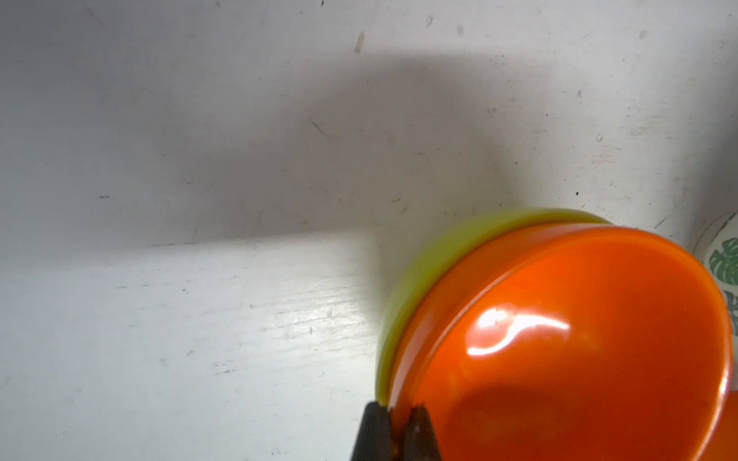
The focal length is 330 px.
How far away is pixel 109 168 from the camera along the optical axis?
0.431ft

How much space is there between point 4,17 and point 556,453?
0.780ft

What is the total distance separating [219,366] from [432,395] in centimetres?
9.6

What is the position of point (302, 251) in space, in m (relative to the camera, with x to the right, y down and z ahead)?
(-0.028, 0.009, 0.149)

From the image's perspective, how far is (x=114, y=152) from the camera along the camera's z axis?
130 millimetres

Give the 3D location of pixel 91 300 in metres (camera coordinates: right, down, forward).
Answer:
(-0.108, 0.026, 0.142)

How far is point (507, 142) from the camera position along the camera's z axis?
15.0cm

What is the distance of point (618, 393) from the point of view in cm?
11.8

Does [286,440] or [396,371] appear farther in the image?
[286,440]

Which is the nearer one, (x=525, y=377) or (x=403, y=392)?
(x=403, y=392)

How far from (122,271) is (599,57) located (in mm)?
223

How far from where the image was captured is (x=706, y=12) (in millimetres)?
148

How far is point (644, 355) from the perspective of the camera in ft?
0.365

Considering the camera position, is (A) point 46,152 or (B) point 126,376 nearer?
(A) point 46,152

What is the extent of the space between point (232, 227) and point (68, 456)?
12.0 cm

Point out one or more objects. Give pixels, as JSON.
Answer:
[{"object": "lime green bowl", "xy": [424, 269]}]

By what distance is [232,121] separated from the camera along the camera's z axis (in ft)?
0.436

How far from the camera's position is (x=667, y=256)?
0.089m
